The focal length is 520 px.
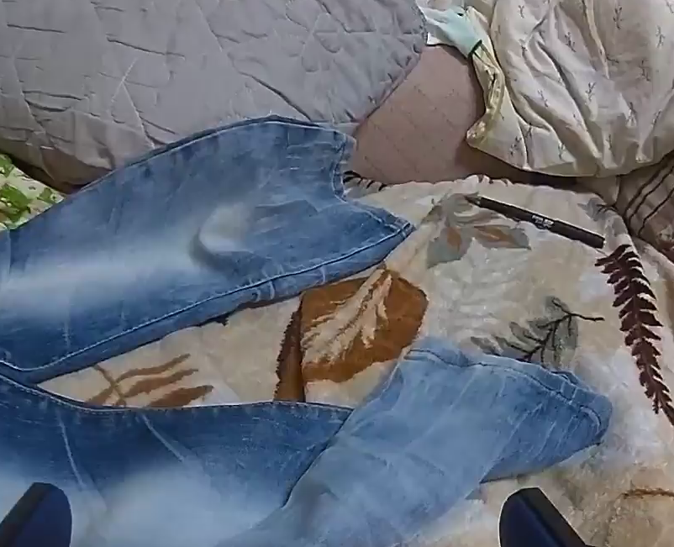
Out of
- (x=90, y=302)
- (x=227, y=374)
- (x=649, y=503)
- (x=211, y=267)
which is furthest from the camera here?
(x=211, y=267)

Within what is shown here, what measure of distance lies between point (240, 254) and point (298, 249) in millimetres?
49

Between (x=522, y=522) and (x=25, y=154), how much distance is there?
515 millimetres

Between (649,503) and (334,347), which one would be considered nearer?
(649,503)

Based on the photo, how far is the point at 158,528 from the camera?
0.195 metres

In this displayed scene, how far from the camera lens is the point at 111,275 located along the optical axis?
1.251ft

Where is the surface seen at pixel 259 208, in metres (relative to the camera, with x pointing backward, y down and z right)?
(-0.409, -0.052, -0.061)

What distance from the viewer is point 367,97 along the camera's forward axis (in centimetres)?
52.3

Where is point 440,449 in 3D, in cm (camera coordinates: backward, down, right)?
(-21.3, 7.5, 4.6)

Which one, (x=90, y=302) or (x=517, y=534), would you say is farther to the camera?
(x=90, y=302)

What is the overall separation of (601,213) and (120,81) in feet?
1.726

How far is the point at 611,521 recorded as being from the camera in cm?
21.5

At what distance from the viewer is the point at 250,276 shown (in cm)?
38.0

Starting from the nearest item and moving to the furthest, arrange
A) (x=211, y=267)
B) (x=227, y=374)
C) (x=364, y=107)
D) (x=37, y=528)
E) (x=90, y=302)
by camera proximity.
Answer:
(x=37, y=528) → (x=227, y=374) → (x=90, y=302) → (x=211, y=267) → (x=364, y=107)

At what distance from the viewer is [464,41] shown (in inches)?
22.92

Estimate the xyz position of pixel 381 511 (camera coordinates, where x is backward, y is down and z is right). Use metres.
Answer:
(-0.176, 0.087, 0.018)

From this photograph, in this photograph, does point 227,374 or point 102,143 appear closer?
point 227,374

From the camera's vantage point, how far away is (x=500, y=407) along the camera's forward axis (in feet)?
0.770

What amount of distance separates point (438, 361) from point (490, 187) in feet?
1.141

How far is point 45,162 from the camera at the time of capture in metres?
0.438

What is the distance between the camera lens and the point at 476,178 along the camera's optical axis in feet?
1.955

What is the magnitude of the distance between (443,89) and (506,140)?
95mm

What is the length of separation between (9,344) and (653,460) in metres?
0.401
